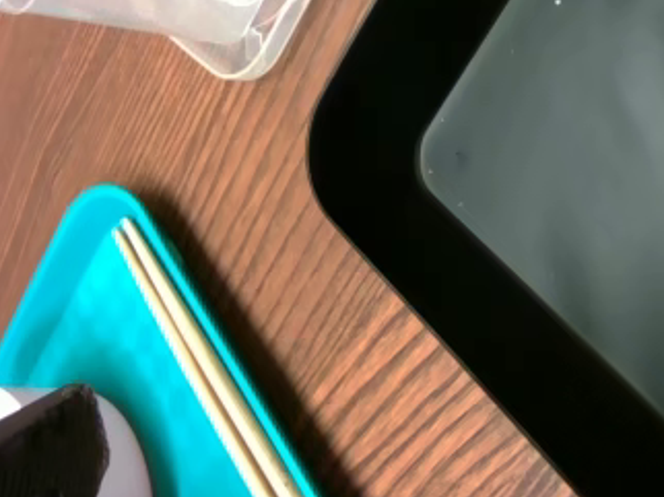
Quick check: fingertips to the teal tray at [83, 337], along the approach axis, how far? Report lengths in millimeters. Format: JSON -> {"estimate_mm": 196}
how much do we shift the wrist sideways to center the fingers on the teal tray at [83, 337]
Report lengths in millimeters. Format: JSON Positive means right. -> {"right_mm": -168}
